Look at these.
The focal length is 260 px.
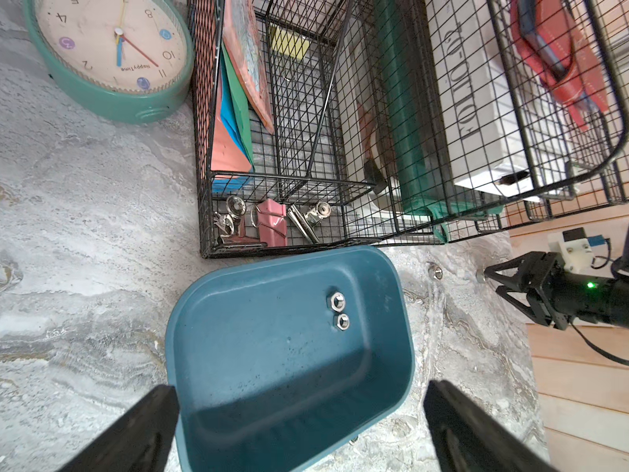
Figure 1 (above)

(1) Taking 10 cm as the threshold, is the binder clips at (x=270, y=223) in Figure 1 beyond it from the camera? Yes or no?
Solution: yes
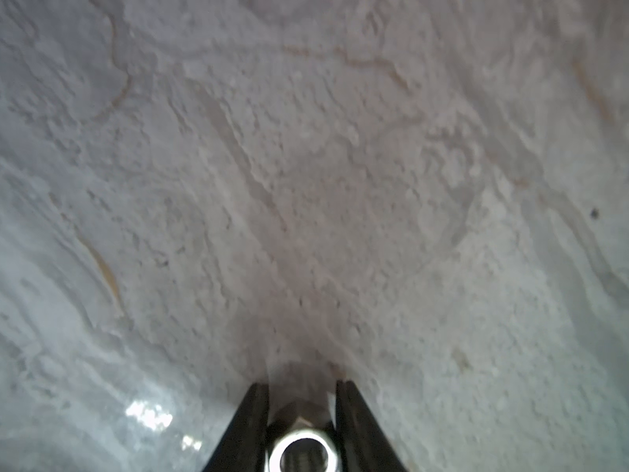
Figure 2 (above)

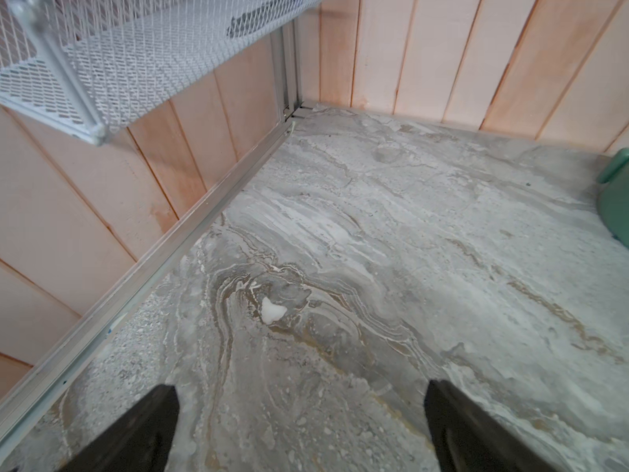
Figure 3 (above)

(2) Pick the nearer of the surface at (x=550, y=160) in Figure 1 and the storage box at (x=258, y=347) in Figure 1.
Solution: the surface at (x=550, y=160) in Figure 1
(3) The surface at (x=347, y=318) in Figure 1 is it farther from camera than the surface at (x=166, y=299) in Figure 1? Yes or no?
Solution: yes
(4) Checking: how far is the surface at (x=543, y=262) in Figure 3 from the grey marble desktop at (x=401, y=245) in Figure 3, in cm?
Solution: ~11.0 cm
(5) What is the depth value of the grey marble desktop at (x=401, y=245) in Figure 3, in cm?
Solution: ~23.8 cm
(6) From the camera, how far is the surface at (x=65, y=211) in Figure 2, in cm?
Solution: ~8.1 cm
